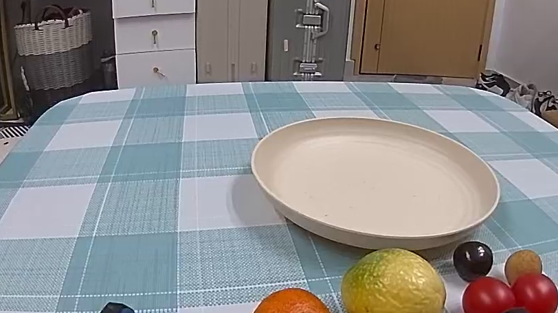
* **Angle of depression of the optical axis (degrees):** 27
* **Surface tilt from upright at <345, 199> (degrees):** 89
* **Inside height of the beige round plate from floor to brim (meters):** 0.024
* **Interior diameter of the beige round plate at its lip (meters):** 0.190
